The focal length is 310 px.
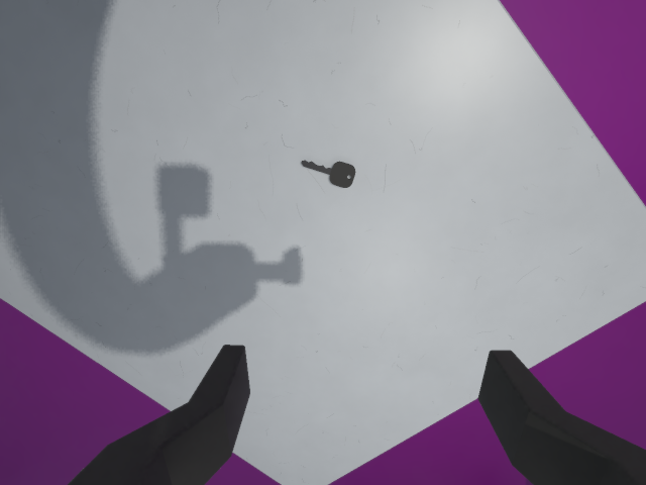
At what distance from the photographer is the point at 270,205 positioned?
0.315 m

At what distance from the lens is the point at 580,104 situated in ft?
2.959

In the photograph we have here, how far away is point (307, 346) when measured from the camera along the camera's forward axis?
37.9 centimetres

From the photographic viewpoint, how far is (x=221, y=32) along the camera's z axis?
0.261m

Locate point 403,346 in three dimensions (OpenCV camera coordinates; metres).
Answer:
(0.094, 0.122, 0.370)

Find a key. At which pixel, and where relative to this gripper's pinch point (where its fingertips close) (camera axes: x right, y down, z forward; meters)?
(335,172), offset (-0.001, -0.106, 0.199)

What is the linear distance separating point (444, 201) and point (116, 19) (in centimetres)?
32.7

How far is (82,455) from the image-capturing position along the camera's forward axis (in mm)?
1671

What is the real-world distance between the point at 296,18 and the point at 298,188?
0.454 ft

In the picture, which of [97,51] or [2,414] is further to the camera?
[2,414]

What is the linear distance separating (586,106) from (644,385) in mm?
1154

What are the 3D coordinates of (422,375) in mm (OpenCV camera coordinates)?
(121, 162, 384)

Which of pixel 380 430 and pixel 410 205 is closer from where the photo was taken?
pixel 410 205

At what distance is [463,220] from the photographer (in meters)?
0.308

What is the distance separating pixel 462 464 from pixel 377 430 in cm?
147.0

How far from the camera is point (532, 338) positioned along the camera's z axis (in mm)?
354

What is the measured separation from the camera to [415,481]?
5.161ft

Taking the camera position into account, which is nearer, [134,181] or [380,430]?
[134,181]
